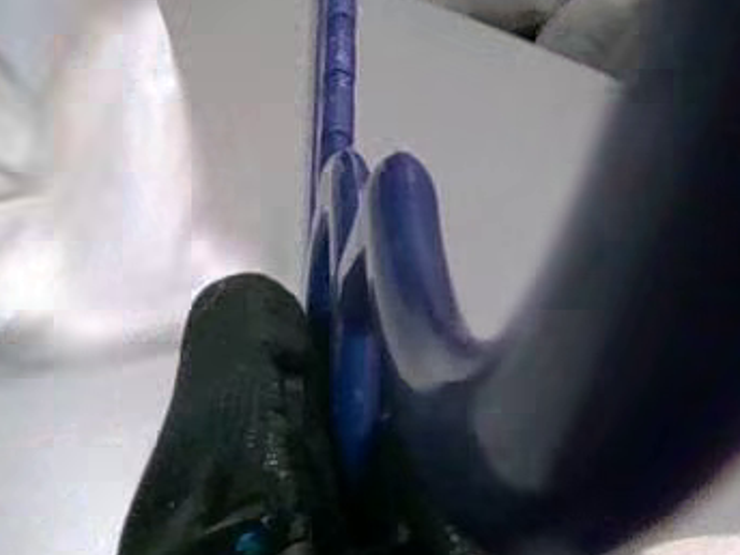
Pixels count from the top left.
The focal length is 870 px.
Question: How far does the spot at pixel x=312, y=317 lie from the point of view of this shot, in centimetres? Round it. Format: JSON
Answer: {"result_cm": 9}

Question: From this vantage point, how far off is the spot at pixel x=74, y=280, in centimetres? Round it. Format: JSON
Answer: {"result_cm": 27}

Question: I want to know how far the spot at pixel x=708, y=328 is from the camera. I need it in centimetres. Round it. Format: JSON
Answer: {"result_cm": 7}

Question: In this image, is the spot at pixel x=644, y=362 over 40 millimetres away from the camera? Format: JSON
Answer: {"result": true}

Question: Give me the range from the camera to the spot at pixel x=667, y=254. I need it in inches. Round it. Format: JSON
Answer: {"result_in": 3}

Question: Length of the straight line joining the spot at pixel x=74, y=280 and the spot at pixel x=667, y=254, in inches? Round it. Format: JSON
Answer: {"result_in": 9}

